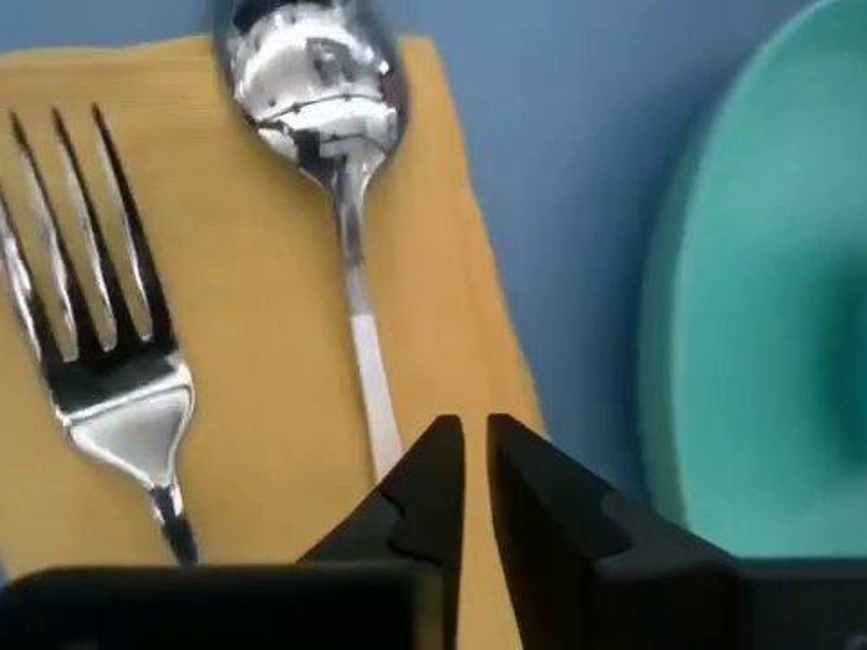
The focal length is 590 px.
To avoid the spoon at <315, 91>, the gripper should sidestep right.
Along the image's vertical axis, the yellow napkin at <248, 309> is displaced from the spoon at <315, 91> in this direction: down.
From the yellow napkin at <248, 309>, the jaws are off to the right as seen in the photo.
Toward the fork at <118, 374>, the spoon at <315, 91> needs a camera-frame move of 0.037 metres to the left, 0.063 metres down and 0.015 metres back.
